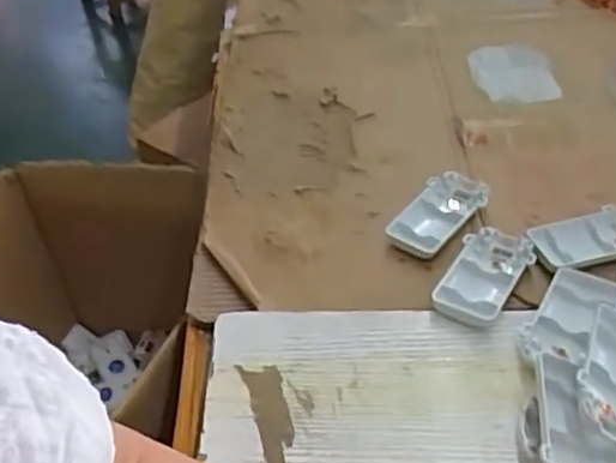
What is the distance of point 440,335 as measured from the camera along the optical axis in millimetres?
502

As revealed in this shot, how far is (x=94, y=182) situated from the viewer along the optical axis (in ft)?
2.67

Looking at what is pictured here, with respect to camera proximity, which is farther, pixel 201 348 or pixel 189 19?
pixel 189 19

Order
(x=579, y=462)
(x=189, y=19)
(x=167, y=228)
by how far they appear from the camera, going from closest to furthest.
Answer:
(x=579, y=462)
(x=167, y=228)
(x=189, y=19)

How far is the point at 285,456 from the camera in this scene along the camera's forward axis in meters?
0.44

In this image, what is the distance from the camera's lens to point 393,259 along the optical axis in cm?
56.8

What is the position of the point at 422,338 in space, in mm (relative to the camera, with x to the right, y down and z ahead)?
(78, 73, 502)

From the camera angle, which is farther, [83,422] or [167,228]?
[167,228]

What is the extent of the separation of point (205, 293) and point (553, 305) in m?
0.25

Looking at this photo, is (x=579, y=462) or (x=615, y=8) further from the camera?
(x=615, y=8)

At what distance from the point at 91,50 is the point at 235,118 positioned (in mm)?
1407

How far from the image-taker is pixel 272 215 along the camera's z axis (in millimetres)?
608

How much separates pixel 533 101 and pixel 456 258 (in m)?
0.24

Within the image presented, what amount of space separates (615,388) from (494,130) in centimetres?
31.5

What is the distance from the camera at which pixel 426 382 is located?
0.47m

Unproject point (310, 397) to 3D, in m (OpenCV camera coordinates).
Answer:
(0.002, 0.106, 0.468)

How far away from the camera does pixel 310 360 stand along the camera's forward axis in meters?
0.49

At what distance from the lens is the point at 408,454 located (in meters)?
0.44

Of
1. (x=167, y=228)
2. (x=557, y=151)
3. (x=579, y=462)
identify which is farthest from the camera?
(x=167, y=228)

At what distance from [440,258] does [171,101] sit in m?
1.18

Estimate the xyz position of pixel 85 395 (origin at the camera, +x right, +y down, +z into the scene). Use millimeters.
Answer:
(-102, 75, 330)

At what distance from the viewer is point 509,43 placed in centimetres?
79.7

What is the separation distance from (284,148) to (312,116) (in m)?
0.06
